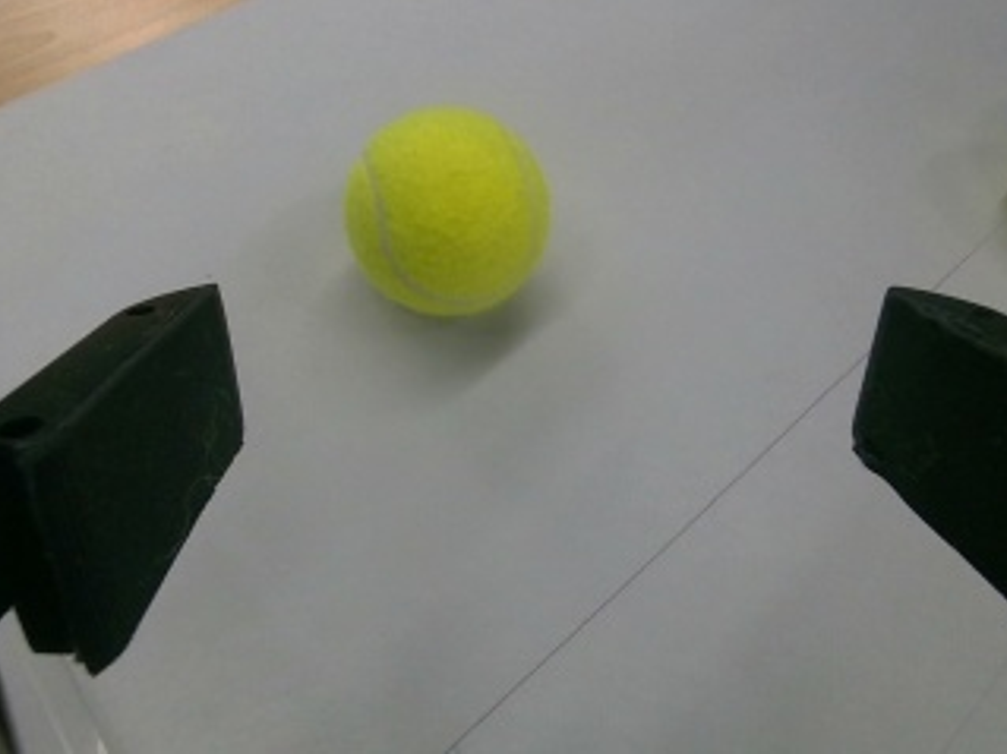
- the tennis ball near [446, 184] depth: 19.4 cm.
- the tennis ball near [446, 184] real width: 6.1 cm.
